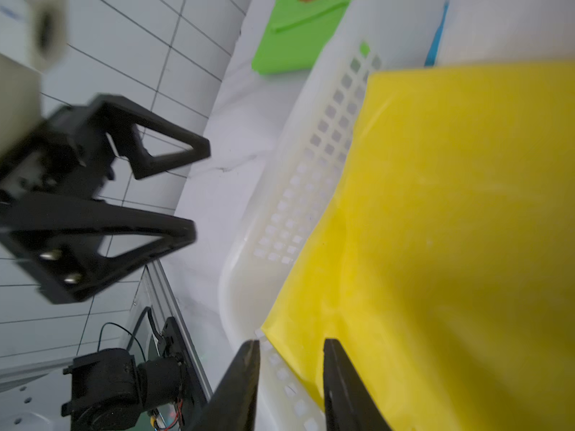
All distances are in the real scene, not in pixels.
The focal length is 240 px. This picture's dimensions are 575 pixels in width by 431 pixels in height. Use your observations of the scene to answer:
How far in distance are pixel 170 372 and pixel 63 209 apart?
1.114ft

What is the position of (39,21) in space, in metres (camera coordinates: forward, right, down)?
(0.112, -0.113, -0.083)

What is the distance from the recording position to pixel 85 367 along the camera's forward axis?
0.30m

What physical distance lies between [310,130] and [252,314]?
140 mm

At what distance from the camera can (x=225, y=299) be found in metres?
0.19

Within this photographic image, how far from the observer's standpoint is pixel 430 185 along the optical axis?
0.13 metres

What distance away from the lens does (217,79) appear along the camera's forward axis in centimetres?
54.1

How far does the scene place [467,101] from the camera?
11.6 centimetres

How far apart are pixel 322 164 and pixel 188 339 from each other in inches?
13.87

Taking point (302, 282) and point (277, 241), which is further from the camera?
point (277, 241)

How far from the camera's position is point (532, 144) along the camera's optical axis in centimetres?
10.0

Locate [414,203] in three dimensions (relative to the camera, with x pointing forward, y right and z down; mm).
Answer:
(130, 69, -6)

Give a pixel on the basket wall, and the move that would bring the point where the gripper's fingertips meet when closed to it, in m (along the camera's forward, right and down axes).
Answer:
(309, 168), offset (0.095, 0.016, -0.085)

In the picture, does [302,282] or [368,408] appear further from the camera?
[302,282]

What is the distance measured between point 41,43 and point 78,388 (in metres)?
0.34

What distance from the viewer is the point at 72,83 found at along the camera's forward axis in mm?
412

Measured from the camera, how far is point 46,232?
0.12 m
